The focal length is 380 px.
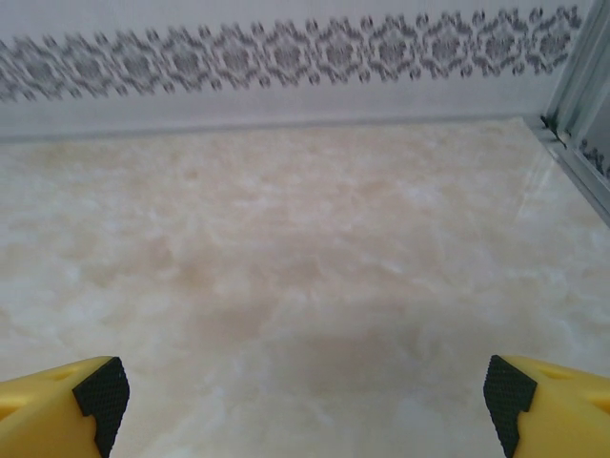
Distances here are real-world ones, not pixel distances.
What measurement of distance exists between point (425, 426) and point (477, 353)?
60 millimetres

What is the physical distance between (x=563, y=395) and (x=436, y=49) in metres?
0.437

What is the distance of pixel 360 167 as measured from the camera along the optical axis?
1.265 ft

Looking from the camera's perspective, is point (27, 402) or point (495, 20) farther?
point (495, 20)

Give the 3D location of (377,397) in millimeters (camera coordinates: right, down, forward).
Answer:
(43, 97, 221)

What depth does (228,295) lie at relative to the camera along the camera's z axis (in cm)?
28.0

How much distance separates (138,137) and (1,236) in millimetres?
180

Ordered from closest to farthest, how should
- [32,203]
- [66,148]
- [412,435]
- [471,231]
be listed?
[412,435] → [471,231] → [32,203] → [66,148]

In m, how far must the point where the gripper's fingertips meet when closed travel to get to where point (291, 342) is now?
0.161

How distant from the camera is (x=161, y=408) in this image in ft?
0.731

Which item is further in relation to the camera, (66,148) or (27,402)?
(66,148)

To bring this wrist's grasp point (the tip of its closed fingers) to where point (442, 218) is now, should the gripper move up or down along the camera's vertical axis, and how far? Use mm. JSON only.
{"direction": "up", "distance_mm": 48}

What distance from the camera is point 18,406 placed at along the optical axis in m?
0.070

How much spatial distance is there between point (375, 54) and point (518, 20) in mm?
154

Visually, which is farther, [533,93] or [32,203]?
[533,93]

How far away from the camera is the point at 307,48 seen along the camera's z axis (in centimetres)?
42.2

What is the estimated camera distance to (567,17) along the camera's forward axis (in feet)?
1.303

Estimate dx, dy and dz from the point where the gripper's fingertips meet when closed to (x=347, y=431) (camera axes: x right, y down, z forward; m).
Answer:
(0.023, 0.076, 0.115)

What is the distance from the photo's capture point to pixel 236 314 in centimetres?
26.8

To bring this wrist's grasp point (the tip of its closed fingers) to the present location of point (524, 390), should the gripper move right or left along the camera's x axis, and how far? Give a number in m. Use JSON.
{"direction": "right", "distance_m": 0.046}

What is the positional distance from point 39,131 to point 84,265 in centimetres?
28.2

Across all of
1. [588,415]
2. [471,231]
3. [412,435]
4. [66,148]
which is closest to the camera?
[588,415]

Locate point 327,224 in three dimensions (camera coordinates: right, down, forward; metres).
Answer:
(0.019, -0.007, 0.328)

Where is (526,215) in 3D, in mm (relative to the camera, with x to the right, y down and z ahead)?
(193, -16, 323)

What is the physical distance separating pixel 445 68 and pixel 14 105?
0.535 m

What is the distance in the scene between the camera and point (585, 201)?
0.331m

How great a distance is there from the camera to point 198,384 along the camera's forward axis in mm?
233
